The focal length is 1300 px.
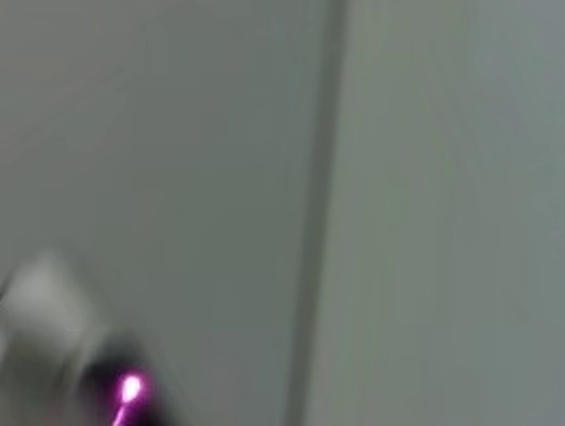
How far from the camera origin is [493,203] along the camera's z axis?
72.6cm

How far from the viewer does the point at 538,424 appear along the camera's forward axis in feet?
2.17

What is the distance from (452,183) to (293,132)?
0.46 meters

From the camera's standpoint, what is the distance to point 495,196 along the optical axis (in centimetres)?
72.3

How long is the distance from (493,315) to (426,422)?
0.12 metres

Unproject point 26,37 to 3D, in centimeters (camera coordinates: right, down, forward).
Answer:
(-23.0, -15.8, 123.7)

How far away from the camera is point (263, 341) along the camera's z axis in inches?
48.81

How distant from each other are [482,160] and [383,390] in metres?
0.21

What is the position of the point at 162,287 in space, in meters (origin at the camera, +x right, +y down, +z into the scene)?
(-0.113, 0.070, 1.243)

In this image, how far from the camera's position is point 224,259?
1.24 meters

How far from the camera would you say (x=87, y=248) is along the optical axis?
1.24 meters

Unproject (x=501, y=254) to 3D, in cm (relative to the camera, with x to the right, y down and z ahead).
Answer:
(12.1, 2.3, 71.3)

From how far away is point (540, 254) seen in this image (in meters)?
0.67

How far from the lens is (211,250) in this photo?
4.067 ft

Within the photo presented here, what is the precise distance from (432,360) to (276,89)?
485 mm

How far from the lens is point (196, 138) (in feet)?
4.05

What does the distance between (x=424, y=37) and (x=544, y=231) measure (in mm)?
217

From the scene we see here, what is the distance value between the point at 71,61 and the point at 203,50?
0.390 ft
